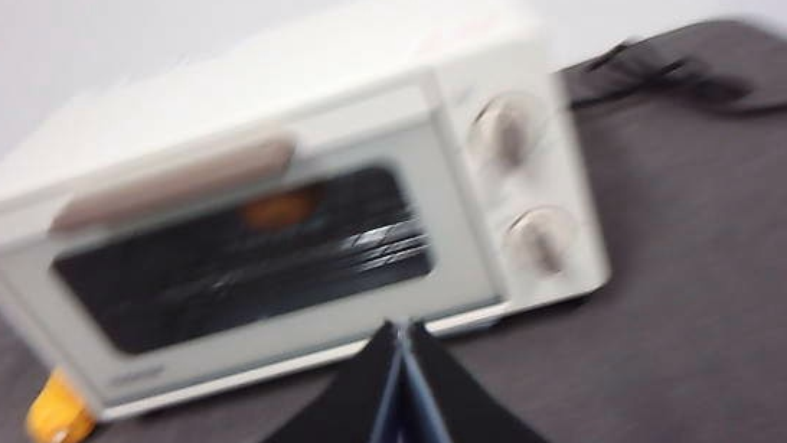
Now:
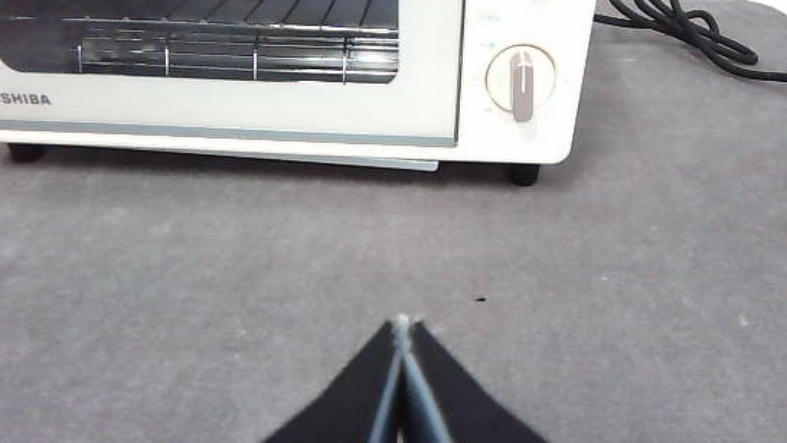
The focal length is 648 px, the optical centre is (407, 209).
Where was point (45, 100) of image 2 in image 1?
[164, 368]
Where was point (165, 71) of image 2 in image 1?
[253, 317]
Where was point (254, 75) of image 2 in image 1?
[321, 299]
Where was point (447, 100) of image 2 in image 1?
[484, 269]
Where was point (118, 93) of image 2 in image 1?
[218, 346]
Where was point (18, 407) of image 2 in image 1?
out of view
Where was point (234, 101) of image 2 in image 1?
[311, 323]
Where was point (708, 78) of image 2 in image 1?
[711, 126]
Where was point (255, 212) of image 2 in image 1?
hidden
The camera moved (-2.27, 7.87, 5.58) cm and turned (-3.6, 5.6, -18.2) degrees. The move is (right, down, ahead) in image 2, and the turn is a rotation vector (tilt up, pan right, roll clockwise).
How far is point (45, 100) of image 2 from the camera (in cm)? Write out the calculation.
In image 1: (164, 368)
Lens distortion: small
Without the rotation = (164, 368) rotated by (3.6, -5.6, 18.2) degrees = (59, 236)
Parallax in y = 236 - 100 = 136 px
Pixels from centre = 236 - 209 = 27 px
Depth = (focal length * move down - pixels from centre * move ahead) / parallax = (648 * 7.87 - 27 * 5.58) / 136 = (5099.76 - 150.66) / 136 = 4949.1 / 136 = 36.4 cm
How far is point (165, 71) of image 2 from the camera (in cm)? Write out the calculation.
In image 1: (253, 317)
Lens distortion: small
Without the rotation = (253, 317) rotated by (3.6, -5.6, 18.2) degrees = (166, 214)
Parallax in y = 214 - 71 = 143 px
Pixels from centre = 214 - 209 = 5 px
Depth = (focal length * move down - pixels from centre * move ahead) / parallax = (648 * 7.87 - 5 * 5.58) / 143 = (5099.76 - 27.9) / 143 = 5071.86 / 143 = 35.5 cm
